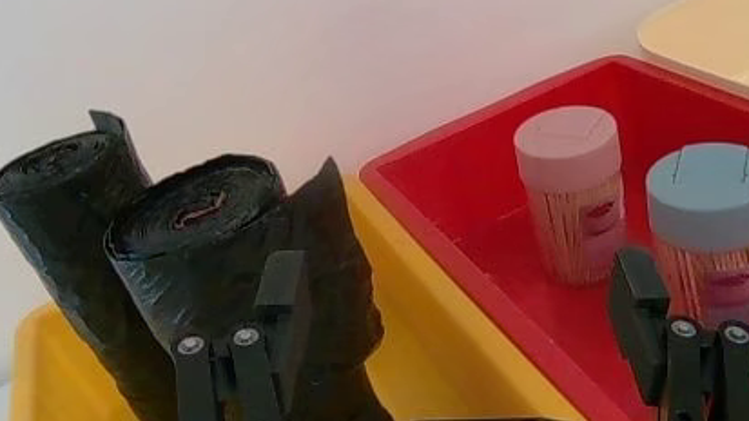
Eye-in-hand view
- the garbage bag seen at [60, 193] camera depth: 227 millimetres
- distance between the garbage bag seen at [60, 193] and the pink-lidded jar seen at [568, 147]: 209 millimetres
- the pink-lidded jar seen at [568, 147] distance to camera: 333 millimetres
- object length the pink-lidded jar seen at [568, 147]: 90 millimetres
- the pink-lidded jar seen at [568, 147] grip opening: 46 millimetres
